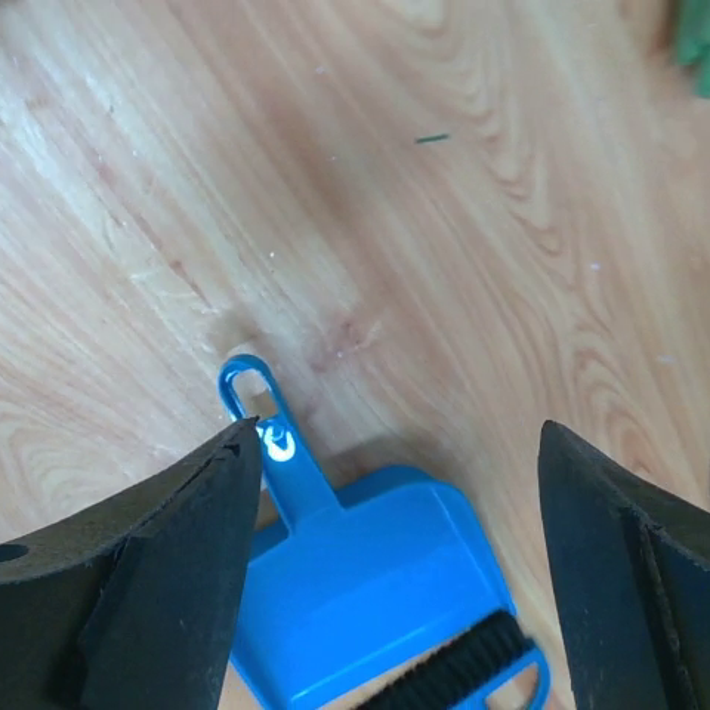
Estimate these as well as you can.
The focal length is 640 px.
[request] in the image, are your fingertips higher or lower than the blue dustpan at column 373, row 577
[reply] Higher.
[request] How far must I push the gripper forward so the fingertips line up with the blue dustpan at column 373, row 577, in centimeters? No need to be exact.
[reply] About 3 cm.
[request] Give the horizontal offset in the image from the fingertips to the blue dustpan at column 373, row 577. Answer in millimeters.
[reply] Left 13 mm.
